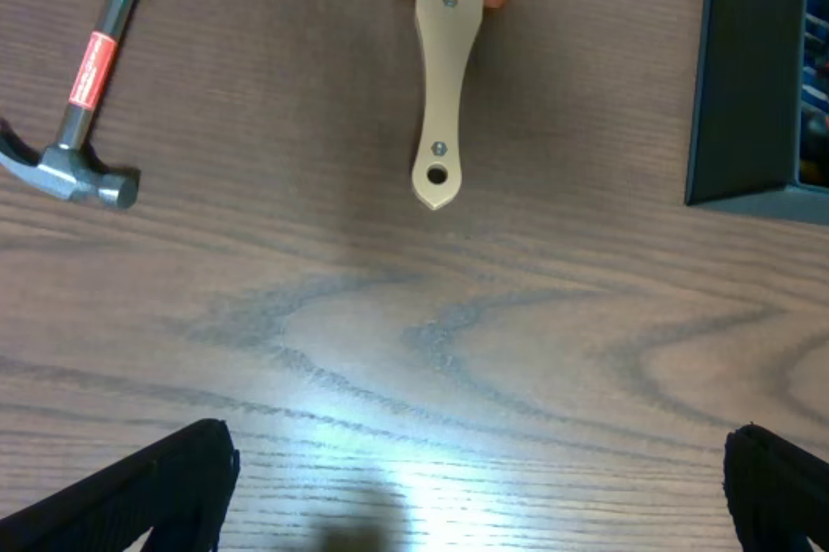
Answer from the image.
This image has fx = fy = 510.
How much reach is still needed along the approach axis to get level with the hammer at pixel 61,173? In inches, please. 6.0
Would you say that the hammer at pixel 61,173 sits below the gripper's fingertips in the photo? no
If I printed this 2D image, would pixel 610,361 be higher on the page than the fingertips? yes
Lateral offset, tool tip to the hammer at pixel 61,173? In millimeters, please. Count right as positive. -191
